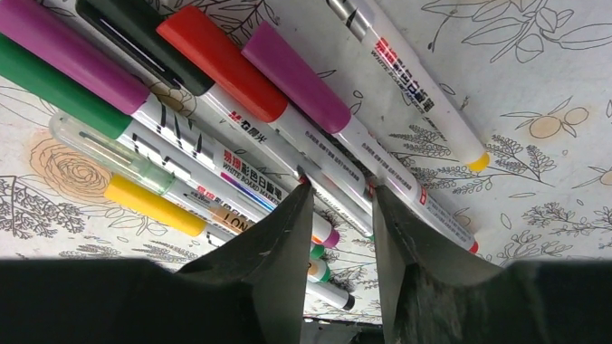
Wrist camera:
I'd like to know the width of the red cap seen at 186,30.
Around 1.1 cm across.
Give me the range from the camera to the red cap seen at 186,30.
10.2 cm.
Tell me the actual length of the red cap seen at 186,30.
About 4.0 cm.
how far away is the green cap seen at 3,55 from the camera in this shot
The camera is 10.9 cm from the green cap seen at 3,55.
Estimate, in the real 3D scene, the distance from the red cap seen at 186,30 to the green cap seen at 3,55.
About 5.5 cm, straight-line.
